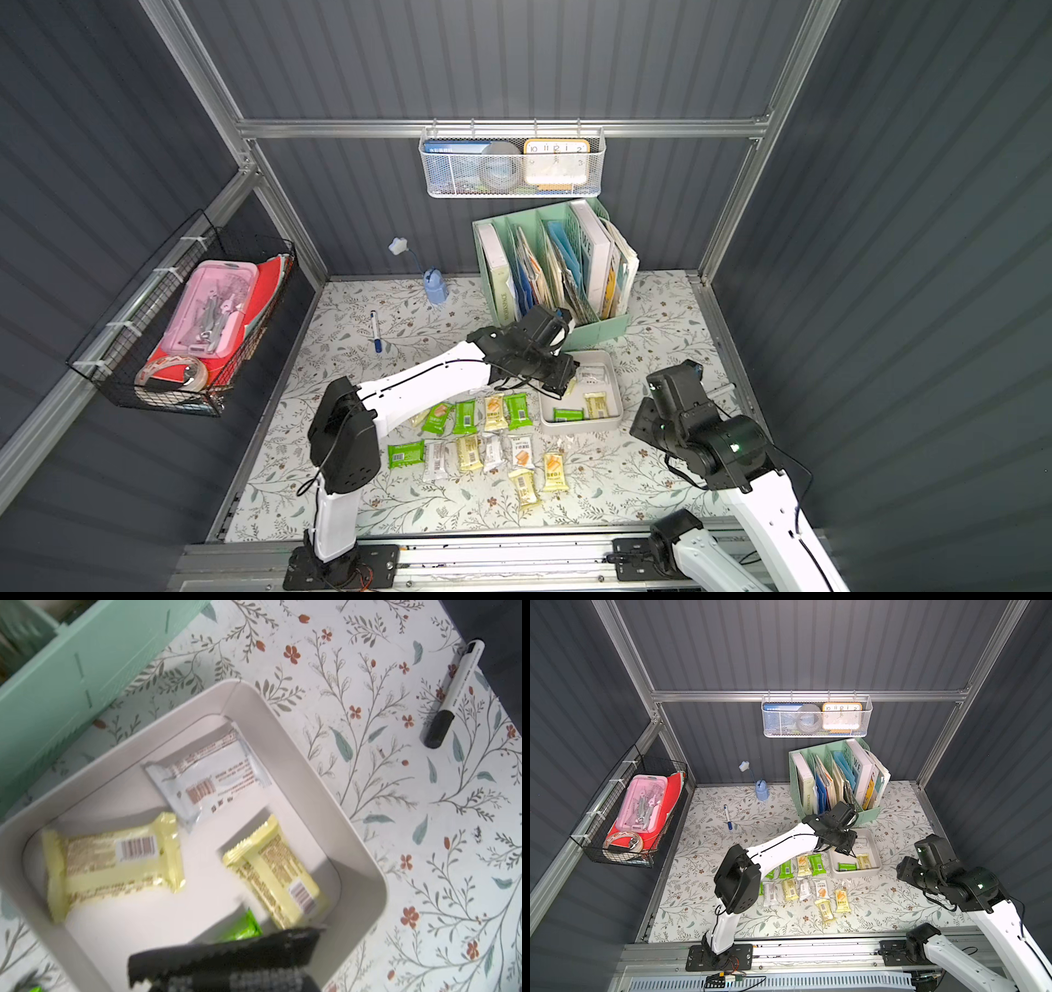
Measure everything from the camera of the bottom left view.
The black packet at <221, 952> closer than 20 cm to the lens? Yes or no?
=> yes
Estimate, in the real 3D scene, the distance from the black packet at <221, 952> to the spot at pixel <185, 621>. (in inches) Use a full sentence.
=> The direct distance between the black packet at <221, 952> and the spot at pixel <185, 621> works out to 9.9 in.
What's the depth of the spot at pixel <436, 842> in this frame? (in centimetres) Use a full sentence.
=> The distance from the camera to the spot at pixel <436, 842> is 32.3 cm.
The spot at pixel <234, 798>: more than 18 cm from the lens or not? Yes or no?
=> yes
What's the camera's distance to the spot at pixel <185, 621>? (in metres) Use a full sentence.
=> The range from the camera to the spot at pixel <185, 621> is 0.256 m.
